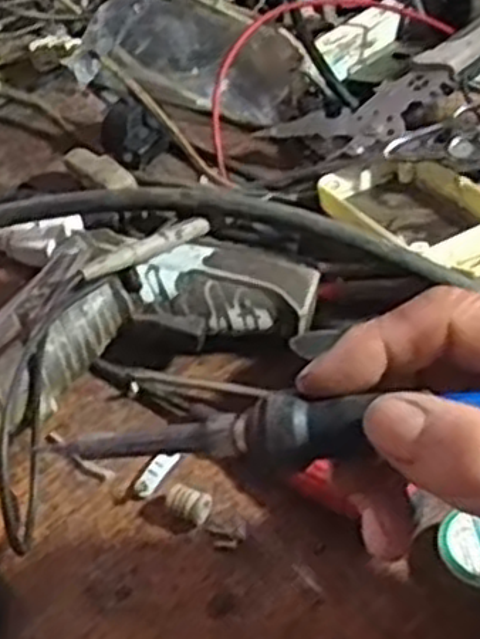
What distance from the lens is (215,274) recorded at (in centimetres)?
40.9

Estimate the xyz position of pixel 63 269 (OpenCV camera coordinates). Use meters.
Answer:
(-0.078, -0.023, 0.403)

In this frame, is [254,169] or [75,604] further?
[254,169]

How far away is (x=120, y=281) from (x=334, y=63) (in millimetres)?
215

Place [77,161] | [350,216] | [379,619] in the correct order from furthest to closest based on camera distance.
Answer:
[77,161], [350,216], [379,619]

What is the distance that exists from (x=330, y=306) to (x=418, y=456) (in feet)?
0.665

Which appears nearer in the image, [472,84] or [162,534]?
[162,534]

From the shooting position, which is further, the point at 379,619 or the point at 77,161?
the point at 77,161

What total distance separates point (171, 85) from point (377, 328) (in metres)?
0.346

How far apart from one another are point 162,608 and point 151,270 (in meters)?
0.142

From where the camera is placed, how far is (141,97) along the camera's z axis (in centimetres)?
50.8

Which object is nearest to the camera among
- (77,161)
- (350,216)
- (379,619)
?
(379,619)

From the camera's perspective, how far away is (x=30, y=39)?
60.0 centimetres

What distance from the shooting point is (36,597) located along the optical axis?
35.3 centimetres

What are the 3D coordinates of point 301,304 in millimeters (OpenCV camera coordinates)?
(27, -7, 405)

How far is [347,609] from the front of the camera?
1.130 feet

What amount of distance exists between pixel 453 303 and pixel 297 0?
345 millimetres

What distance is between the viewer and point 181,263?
41.2 centimetres

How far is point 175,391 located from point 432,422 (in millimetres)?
187

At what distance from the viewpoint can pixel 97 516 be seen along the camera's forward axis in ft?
1.229

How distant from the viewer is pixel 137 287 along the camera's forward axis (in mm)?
407

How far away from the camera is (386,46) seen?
0.553 m

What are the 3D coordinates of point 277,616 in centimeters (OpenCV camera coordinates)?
(1.4, 10.7, 34.4)
